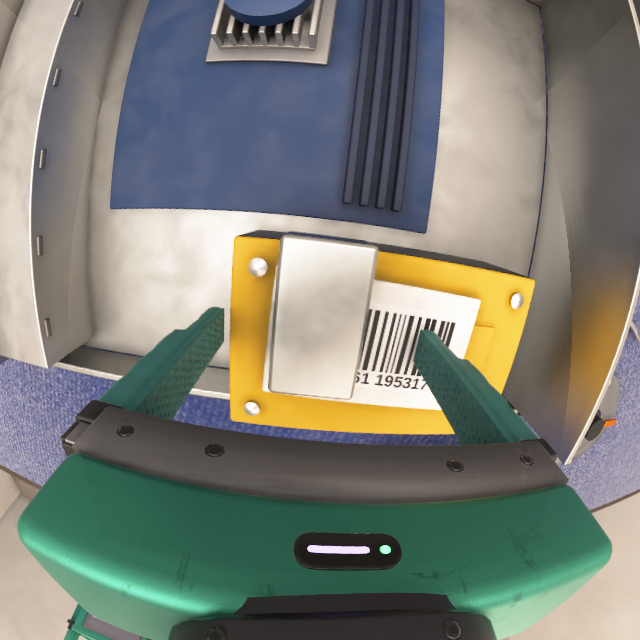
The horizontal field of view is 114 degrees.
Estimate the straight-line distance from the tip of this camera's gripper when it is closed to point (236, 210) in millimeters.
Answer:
137

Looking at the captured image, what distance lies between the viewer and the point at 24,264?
0.189 metres

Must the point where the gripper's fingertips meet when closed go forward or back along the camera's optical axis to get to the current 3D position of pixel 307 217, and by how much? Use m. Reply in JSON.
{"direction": "forward", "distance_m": 0.062}

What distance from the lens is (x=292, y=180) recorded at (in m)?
0.251

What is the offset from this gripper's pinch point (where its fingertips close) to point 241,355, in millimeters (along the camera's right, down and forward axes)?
(-55, 14, 8)

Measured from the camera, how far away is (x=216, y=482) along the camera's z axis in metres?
0.058

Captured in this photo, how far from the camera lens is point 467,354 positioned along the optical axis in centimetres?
21.8

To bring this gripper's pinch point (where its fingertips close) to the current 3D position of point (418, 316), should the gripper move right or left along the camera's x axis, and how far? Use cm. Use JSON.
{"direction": "right", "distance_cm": 6.3}

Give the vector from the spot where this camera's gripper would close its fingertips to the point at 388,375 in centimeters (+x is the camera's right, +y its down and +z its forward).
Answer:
(4.6, 2.8, 0.9)

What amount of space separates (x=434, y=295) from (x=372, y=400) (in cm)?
8.6

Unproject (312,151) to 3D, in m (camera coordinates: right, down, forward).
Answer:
(-0.006, -0.141, 0.243)

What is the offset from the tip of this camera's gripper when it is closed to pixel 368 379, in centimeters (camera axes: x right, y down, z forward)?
(3.2, 3.1, 1.0)

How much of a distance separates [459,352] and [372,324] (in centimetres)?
6.9

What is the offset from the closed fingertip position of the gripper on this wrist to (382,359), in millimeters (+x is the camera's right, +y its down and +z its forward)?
(41, 16, 5)

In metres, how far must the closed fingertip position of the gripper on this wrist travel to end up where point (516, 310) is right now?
0.148

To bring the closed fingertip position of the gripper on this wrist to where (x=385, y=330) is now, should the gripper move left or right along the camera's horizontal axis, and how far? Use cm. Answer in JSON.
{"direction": "right", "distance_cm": 4.1}

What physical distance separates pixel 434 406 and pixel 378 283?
0.106 meters

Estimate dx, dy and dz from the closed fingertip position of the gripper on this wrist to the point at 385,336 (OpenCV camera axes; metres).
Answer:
(0.042, 0.000, 0.000)

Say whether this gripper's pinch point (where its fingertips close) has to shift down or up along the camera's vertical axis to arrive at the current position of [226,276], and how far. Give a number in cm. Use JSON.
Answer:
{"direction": "up", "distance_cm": 5.0}

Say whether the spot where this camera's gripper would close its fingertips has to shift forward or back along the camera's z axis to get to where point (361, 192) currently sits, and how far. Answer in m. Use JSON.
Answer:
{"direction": "forward", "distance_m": 0.038}
